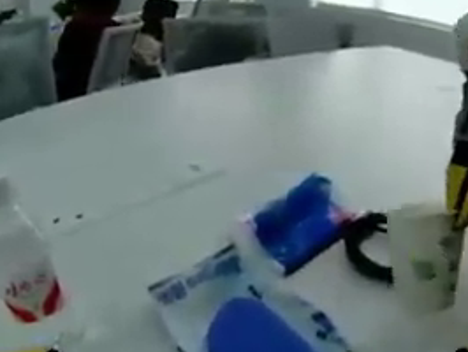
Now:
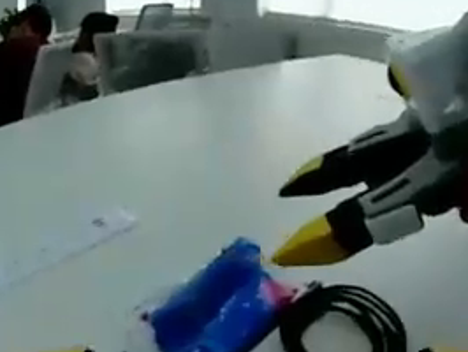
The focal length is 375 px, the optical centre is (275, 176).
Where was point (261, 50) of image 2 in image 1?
[317, 38]
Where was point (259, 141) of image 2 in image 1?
[322, 114]
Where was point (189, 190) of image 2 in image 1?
[267, 147]
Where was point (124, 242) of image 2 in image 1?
[219, 180]
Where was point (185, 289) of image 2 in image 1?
[275, 204]
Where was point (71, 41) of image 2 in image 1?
[138, 23]
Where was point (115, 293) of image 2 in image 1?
[216, 213]
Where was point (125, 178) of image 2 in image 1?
[212, 137]
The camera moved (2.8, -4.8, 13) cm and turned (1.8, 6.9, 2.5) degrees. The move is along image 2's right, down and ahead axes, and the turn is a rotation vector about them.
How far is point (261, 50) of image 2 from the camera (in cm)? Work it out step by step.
Same point in image 1: (317, 38)
Lens distortion: too large to triangulate
Depth by eye ≈ 288.3 cm
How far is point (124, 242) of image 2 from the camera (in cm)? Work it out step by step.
Same point in image 1: (219, 180)
Lens distortion: too large to triangulate
Depth by eye ≈ 40.7 cm
